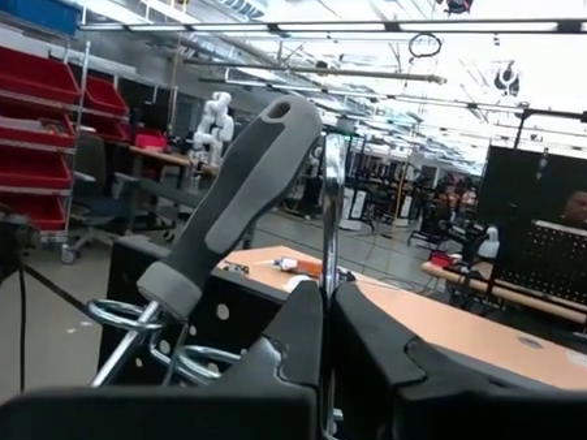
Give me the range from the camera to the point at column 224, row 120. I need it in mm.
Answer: 3282 mm
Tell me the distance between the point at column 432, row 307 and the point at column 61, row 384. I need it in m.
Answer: 1.672 m
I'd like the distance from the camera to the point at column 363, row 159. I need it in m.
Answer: 5.601 m
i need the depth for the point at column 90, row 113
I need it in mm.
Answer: 3628 mm
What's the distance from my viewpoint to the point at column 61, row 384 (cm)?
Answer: 187.8 cm
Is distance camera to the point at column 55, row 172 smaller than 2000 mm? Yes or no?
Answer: no
